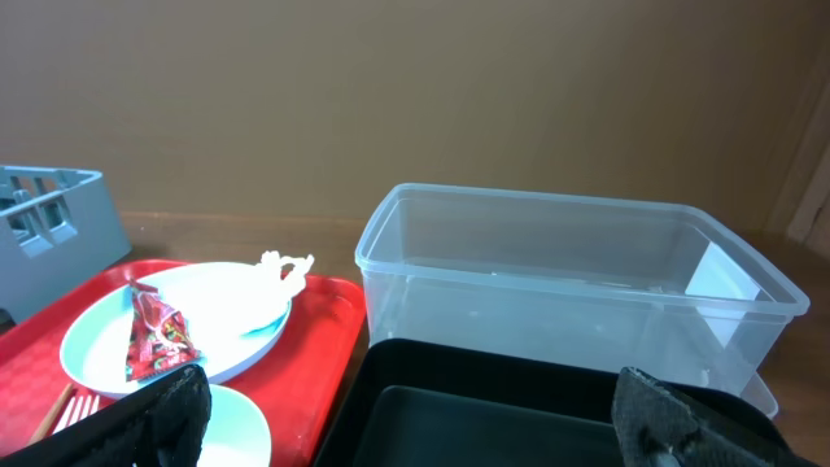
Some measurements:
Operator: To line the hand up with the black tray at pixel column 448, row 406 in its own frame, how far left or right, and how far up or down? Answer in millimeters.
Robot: 27mm to the right / 180mm down
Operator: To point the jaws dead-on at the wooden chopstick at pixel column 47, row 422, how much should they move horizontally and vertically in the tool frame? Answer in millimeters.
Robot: 257mm to the left / 172mm down
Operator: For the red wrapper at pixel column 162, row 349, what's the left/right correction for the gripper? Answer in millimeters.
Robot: 209mm to the left
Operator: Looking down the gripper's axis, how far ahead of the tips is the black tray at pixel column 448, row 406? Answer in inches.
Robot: around 6.4in
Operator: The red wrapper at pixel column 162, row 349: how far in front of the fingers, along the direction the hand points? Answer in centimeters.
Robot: around 20.4cm
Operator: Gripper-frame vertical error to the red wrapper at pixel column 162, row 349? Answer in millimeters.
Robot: 163mm down
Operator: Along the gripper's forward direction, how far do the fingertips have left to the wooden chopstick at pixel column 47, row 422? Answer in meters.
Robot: around 0.138m
